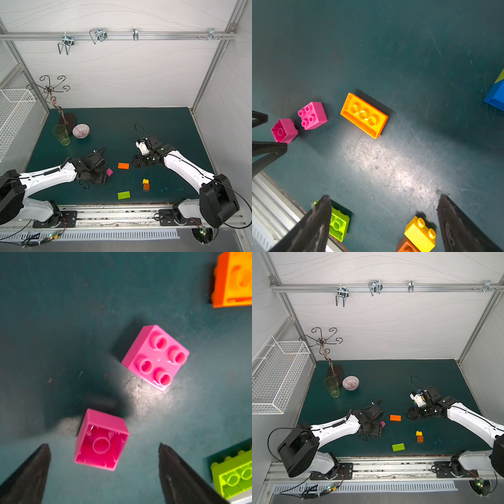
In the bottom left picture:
To reach the magenta brick at (101, 441), how far do I go left or right, up or down, forward or back in mm? A rough figure will do. Number only. Use signs: + is left and down and forward. [4, -3, 7]
